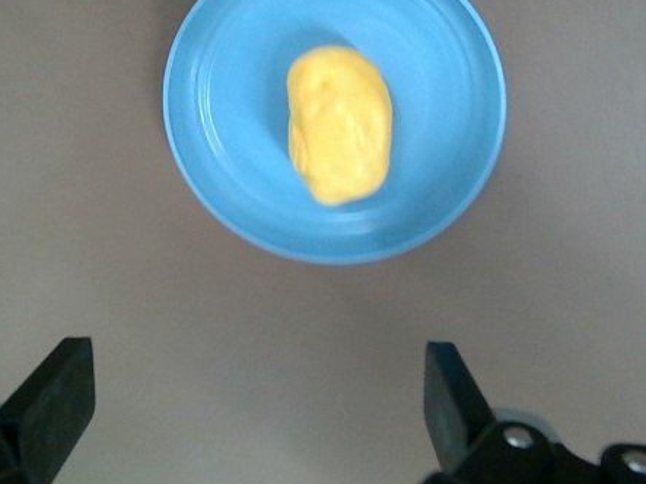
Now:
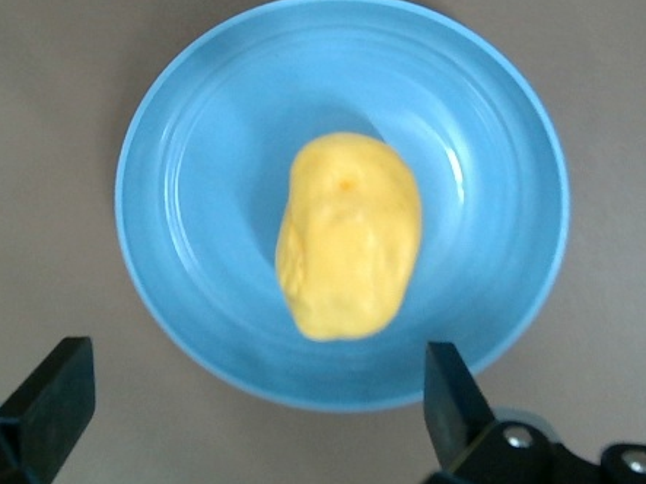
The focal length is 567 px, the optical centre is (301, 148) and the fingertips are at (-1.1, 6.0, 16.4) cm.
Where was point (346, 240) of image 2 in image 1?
[332, 124]
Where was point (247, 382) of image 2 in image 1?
[286, 248]
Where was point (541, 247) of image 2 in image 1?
[489, 110]
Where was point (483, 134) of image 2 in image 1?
[433, 31]
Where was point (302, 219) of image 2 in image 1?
[298, 115]
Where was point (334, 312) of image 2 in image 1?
[336, 179]
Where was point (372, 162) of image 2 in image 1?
[341, 63]
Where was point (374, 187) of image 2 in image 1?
[345, 81]
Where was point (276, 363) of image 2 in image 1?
[307, 232]
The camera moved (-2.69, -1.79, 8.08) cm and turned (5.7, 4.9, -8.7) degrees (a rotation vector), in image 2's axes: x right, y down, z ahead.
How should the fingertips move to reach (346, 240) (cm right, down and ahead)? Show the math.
Match in image 1: (332, 124)
Lens distortion: small
With the camera's turn undone = (332, 124) rotated by (-5.7, -4.9, 8.7) degrees = (283, 182)
Shift in x = 283 − 346 = -63 px
Pixels from centre = 283 − 301 = -18 px
Depth = (focal length × move right − pixels from centre × move ahead) ÷ shift = (567 × (-2.69) − (-18) × 8.08) ÷ (-63) = (-1525.23 − (-145.44)) ÷ (-63) = -1379.79 ÷ (-63) = 21.9 cm
Right of the camera = (x − centre x) × depth ÷ focal length = (346 − 301) × 21.9 ÷ 567 = 1.7 cm
Down from the camera = (y − centre y) × depth ÷ focal length = (240 − 148) × 21.9 ÷ 567 = 3.6 cm
Offset = (right, down, depth) − fingertips = (1.7, 3.6, 21.9) − (-1.1, 6.0, 16.4) = (2.8, -2.4, 5.5) cm
Would the fingertips close on that exact spot? no
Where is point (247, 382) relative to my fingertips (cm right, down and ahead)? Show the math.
Match in image 1: (286, 248)
Lens distortion: small
With the camera's turn undone = (286, 248) rotated by (-5.7, -4.9, 8.7) degrees = (217, 301)
Shift in y = 301 − 382 = -81 px
Pixels from centre = 301 − 148 = 153 px
Depth = (focal length × move down − pixels from centre × move ahead) ÷ shift = (567 × (-1.79) − 153 × 8.08) ÷ (-81) = (-1014.93 − 1236.24) ÷ (-81) = -2251.17 ÷ (-81) = 27.8 cm
Right of the camera = (x − centre x) × depth ÷ focal length = (247 − 301) × 27.8 ÷ 567 = -2.6 cm
Down from the camera = (y − centre y) × depth ÷ focal length = (382 − 148) × 27.8 ÷ 567 = 11.5 cm
Offset = (right, down, depth) − fingertips = (-2.6, 11.5, 27.8) − (-1.1, 6.0, 16.4) = (-1.5, 5.5, 11.4) cm
Would the fingertips close on that exact spot? no
